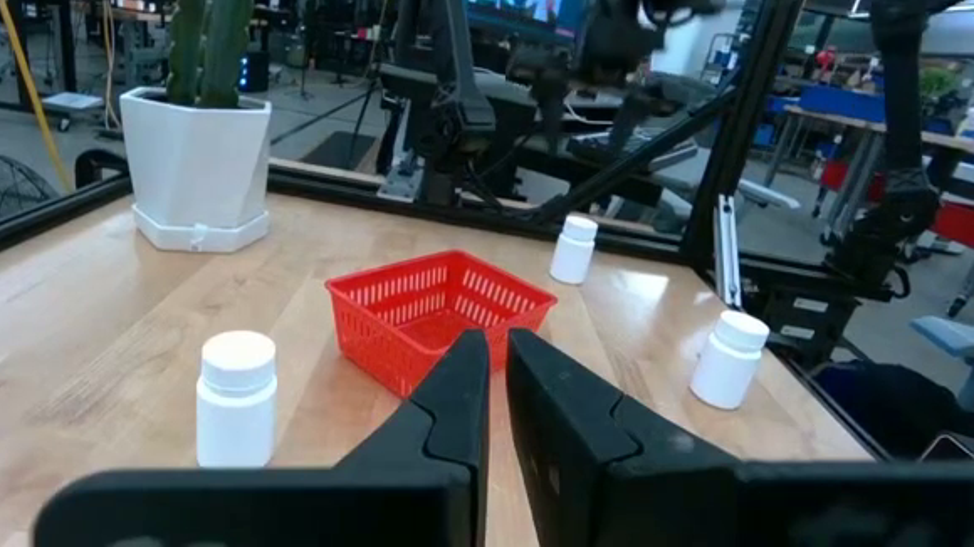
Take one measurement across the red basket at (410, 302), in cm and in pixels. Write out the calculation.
Actual size ≈ 17.0 cm
Opposite edges: (339, 345), (546, 293)
Size in the image = √((546 - 339)² + (345 - 293)²) = 213 px
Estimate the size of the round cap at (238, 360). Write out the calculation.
Actual size ≈ 3.4 cm
Opposite edges: (202, 360), (274, 360)
Size in the image = 274 - 202 = 72 px
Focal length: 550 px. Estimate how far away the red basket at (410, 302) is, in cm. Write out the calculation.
Depth = focal length × actual size / size in the image = 550 × 17.0 / 213 = 43.9 cm
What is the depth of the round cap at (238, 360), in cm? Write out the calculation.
Depth = focal length × actual size / size in the image = 550 × 3.4 / 72 = 26.0 cm
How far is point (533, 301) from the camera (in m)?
0.448
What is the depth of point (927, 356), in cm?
269.0
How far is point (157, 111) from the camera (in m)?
0.474
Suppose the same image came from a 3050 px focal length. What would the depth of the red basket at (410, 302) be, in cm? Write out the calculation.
Depth = focal length × actual size / size in the image = 3050 × 17.0 / 213 = 243.4 cm
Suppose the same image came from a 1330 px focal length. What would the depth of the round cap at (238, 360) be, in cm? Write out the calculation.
Depth = focal length × actual size / size in the image = 1330 × 3.4 / 72 = 62.8 cm
